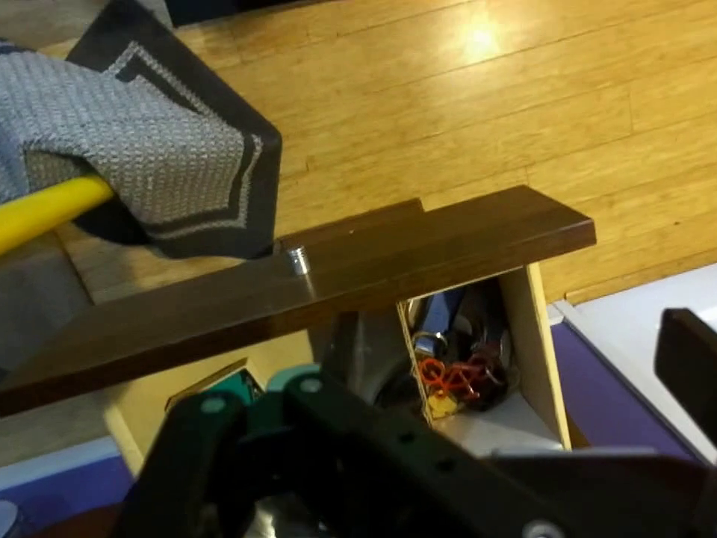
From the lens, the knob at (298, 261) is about 0.34 meters away.
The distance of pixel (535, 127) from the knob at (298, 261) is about 1.17 meters.
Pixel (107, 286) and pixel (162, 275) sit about 0.14 meters from each other.
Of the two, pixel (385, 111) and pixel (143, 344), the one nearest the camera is pixel (143, 344).
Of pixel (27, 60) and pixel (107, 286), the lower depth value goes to pixel (27, 60).
